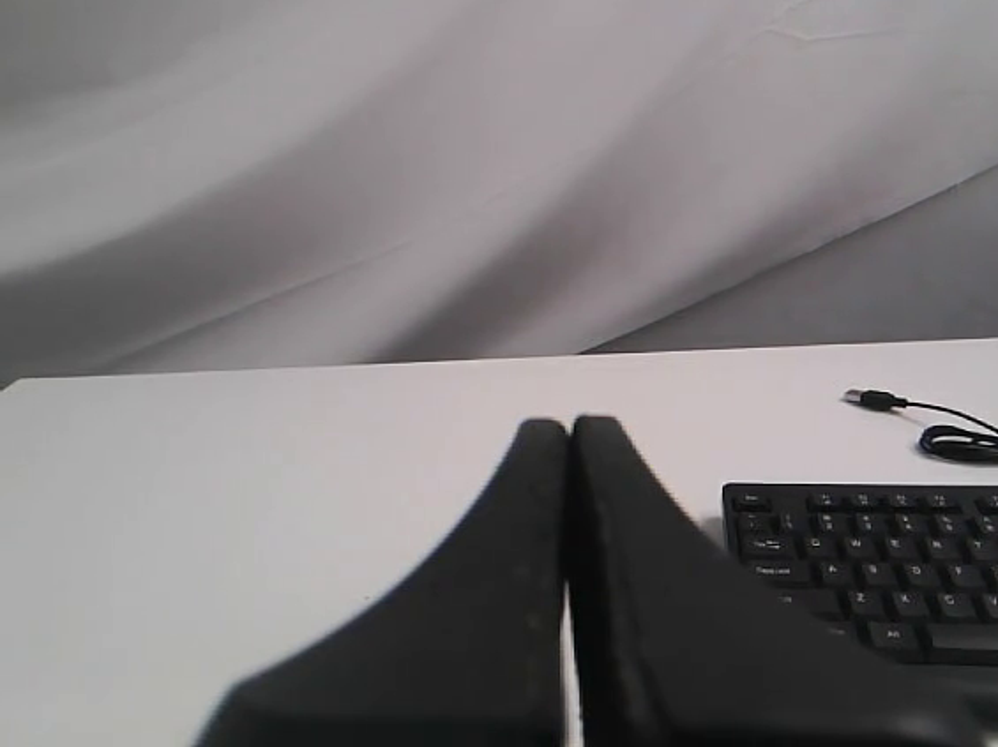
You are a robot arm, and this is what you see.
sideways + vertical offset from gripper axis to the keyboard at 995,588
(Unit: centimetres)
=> right 14.8 / down 13.3
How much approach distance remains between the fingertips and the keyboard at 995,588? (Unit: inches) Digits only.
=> 5.8
